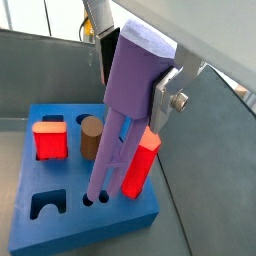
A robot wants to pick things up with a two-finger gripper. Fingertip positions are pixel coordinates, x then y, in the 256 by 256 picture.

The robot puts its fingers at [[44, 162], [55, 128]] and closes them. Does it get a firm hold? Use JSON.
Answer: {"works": true}

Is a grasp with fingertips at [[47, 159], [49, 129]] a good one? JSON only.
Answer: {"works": true}

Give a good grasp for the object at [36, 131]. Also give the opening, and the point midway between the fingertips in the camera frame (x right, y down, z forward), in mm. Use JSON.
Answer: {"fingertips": [[29, 145], [72, 139]], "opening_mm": 70, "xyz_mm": [-132, 20, 281]}

